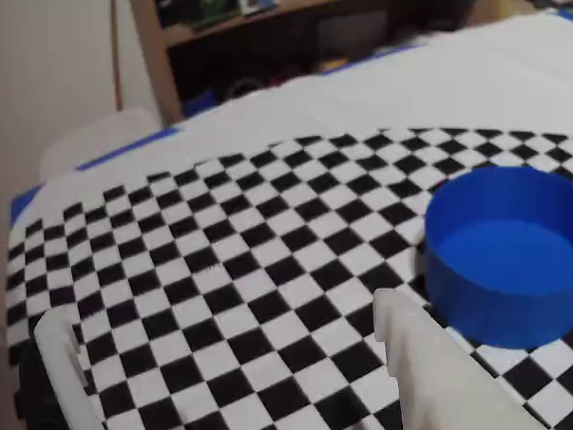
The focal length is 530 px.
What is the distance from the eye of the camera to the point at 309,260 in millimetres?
310

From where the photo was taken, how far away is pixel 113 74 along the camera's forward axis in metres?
1.106

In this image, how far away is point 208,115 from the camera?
49.2cm

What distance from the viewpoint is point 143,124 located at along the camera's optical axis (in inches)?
40.69

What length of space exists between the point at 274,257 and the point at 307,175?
8.6 centimetres

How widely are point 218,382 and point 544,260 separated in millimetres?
193

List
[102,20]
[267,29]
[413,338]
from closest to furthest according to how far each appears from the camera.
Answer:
1. [413,338]
2. [102,20]
3. [267,29]

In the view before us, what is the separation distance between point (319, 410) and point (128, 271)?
0.167 metres

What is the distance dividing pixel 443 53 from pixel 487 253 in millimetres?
317

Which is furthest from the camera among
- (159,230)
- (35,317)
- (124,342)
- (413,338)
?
(159,230)

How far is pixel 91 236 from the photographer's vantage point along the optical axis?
370 millimetres

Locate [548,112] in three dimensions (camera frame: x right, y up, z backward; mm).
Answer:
(225, 90, -396)

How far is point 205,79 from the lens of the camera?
1.122 m

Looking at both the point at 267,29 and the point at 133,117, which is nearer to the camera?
the point at 133,117

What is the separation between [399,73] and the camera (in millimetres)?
494

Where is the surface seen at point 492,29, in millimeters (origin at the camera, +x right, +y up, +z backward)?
(252, 233, -570)

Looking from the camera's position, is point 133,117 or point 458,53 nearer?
point 458,53

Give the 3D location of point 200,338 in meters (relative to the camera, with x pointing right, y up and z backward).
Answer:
(-0.048, -0.067, -0.275)

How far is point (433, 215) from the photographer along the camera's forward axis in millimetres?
271

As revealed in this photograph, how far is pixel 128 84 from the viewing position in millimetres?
1130

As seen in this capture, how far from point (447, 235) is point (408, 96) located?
198mm

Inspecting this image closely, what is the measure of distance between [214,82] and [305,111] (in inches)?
26.61
